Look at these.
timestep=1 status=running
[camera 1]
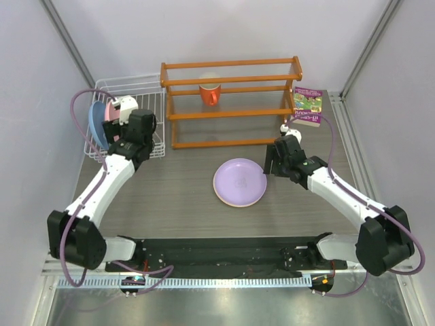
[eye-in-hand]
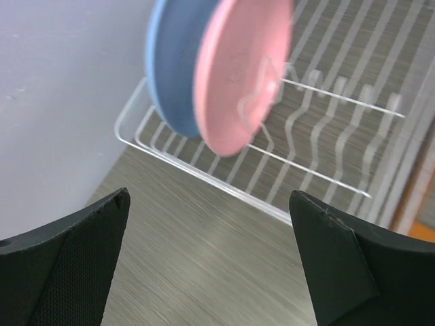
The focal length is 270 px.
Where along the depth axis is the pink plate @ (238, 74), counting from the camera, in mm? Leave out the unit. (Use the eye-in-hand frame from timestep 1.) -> 283
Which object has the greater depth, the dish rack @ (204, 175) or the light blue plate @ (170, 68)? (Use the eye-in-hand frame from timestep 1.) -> dish rack
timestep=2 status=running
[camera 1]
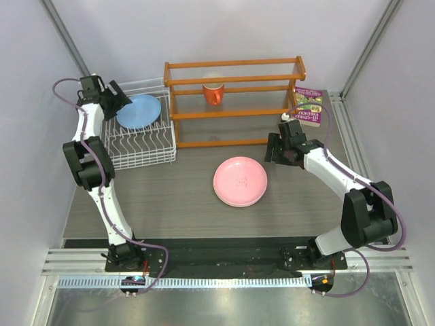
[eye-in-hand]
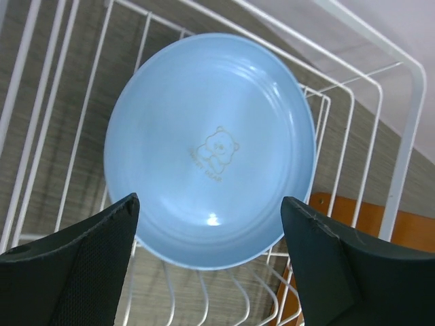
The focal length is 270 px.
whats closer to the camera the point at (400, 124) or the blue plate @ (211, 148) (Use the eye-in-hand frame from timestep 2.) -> blue plate @ (211, 148)
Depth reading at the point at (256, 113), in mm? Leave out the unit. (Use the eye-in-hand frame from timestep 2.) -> 257
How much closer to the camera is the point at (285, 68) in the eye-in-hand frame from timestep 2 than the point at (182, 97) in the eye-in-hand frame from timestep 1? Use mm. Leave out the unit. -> 52
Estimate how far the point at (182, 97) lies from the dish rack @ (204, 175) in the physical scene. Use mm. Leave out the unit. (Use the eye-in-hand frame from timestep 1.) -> 133
